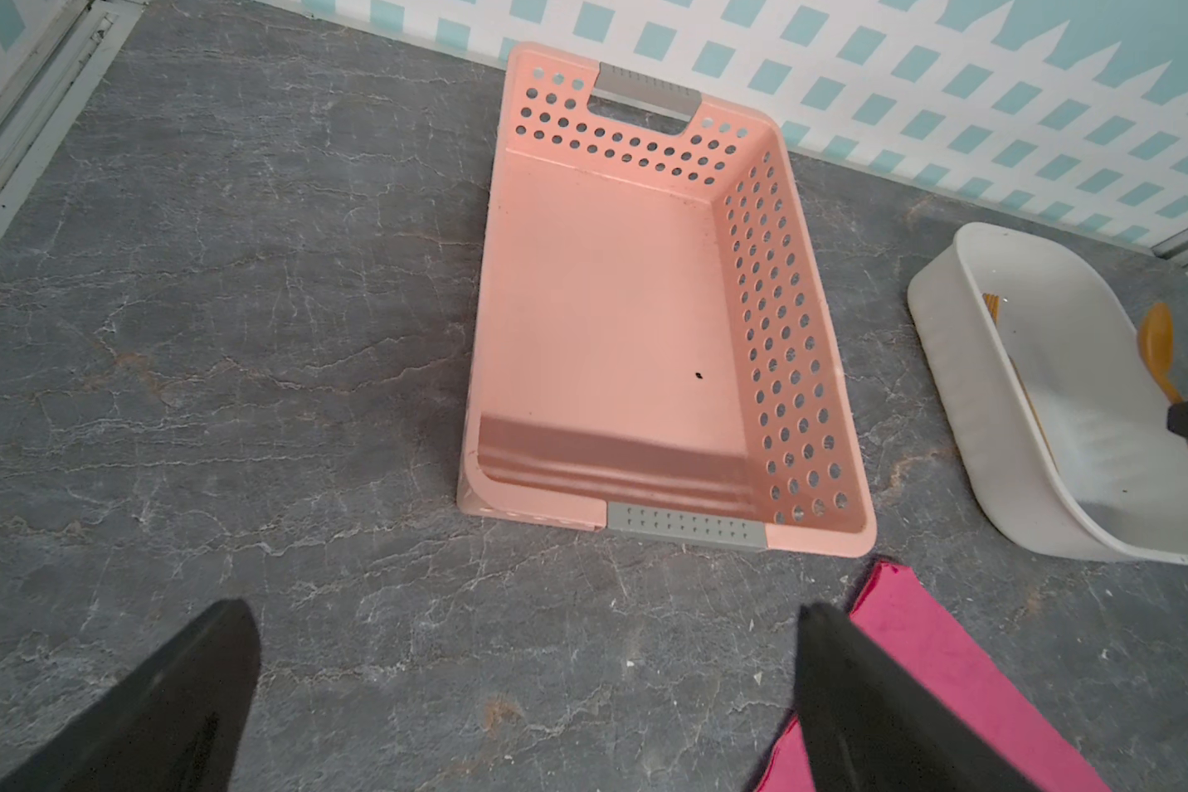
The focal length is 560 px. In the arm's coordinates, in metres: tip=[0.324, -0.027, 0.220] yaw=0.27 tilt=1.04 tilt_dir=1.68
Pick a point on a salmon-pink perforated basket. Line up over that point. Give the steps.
Salmon-pink perforated basket: at (657, 400)
Spot straight below the gripper: (401, 671)
Gap right in the picture ≈ 0.154 m
Gap up in the picture ≈ 0.146 m
Picture right, in the arm's axes = (cos(yaw), sin(yaw)) = (cos(0.27), sin(0.27)) = (0.964, 0.267)
Picture up, in the arm's axes = (-sin(yaw), cos(yaw)) = (-0.267, 0.964)
Move = gap right * picture right + gap up * picture up = 0.154 * (0.964, 0.267) + 0.146 * (-0.267, 0.964) = (0.109, 0.182) m
Goal = tip + move = (0.324, -0.027) + (0.109, 0.182) = (0.433, 0.155) m
Length of the move = sqrt(0.109^2 + 0.182^2) = 0.212 m
Already lined up (within 0.02 m)? 0.212 >= 0.02, so no
